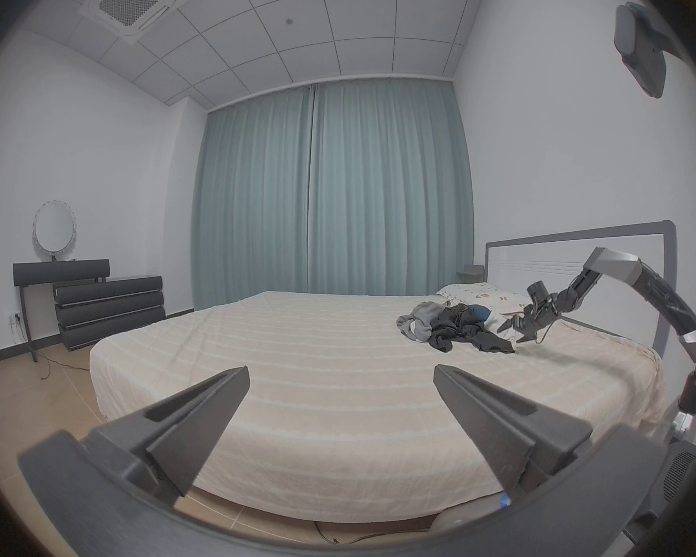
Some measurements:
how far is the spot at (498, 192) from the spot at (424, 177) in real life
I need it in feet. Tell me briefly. 2.4 ft or so.
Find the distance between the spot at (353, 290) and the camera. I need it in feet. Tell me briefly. 6.5 ft or so.
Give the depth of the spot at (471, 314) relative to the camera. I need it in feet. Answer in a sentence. The depth is 2.6 ft.
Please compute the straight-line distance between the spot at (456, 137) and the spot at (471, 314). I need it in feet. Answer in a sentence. I get 6.6 ft.
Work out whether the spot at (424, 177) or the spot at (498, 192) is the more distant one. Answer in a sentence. The spot at (424, 177) is deeper.
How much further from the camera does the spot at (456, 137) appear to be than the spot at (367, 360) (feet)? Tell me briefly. 3.8 ft more distance.
